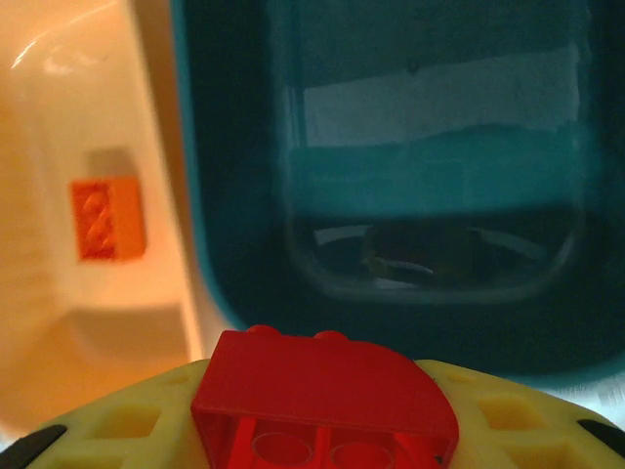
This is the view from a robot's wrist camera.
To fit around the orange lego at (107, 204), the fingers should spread 3.6cm.
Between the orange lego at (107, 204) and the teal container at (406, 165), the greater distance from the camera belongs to the orange lego.
